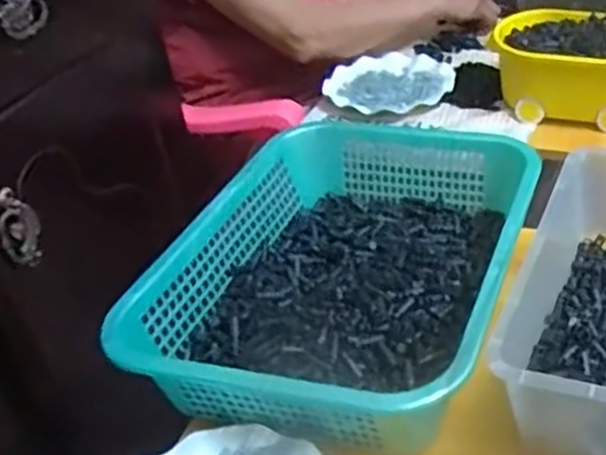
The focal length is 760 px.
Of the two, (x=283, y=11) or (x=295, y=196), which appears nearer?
(x=295, y=196)

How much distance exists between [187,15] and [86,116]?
356 mm

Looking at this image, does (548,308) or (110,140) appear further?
(110,140)

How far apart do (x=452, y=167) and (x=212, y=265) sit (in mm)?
278

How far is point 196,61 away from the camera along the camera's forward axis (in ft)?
4.08

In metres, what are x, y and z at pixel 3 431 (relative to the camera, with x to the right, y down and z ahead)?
(-0.303, 0.215, 0.886)

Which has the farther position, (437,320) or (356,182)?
(356,182)

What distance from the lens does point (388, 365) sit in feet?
2.00

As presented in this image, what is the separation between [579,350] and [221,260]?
35.7 cm

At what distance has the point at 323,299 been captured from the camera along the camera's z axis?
68.4cm

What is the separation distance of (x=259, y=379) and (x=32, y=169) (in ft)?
1.29

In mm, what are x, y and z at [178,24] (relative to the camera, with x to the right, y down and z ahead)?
(-175, -304, 1198)

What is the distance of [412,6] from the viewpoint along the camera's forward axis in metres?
1.16

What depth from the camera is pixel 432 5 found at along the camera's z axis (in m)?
1.17

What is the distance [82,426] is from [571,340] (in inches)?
24.55

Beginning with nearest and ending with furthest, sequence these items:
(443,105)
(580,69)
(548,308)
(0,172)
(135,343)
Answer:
1. (548,308)
2. (135,343)
3. (0,172)
4. (580,69)
5. (443,105)

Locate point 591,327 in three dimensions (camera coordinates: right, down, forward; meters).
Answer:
(0.228, 0.080, 0.568)

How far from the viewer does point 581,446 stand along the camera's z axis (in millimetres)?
512

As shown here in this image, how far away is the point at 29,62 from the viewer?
83.1cm

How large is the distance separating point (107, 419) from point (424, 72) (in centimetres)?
62.9

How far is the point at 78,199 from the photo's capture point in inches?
35.47

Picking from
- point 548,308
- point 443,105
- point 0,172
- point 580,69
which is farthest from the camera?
point 443,105

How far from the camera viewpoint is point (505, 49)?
95.5 cm
